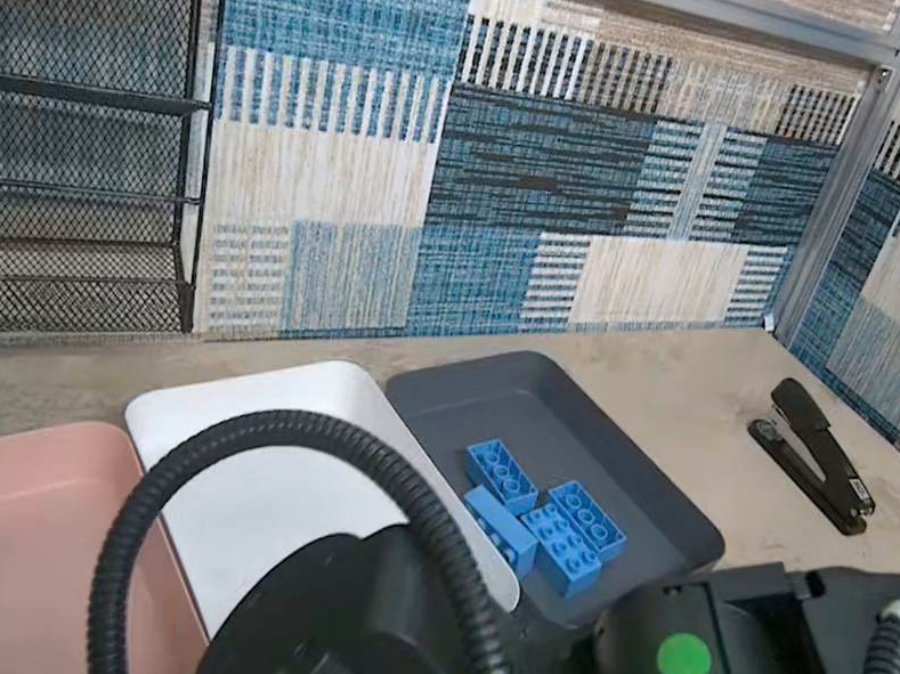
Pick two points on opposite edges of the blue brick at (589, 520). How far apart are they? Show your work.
Actual size ≈ 6.8 cm
Edge pixels: (557, 487), (620, 553)
Size in the image = √((620 − 557)² + (553 − 487)²) = 91 px
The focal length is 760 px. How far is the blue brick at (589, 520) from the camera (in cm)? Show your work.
Depth = focal length × actual size / size in the image = 760 × 6.8 / 91 = 56.8 cm
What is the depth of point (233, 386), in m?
0.600
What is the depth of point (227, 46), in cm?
62.9
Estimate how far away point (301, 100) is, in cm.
67.4
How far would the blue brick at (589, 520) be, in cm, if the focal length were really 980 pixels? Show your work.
Depth = focal length × actual size / size in the image = 980 × 6.8 / 91 = 73.2 cm
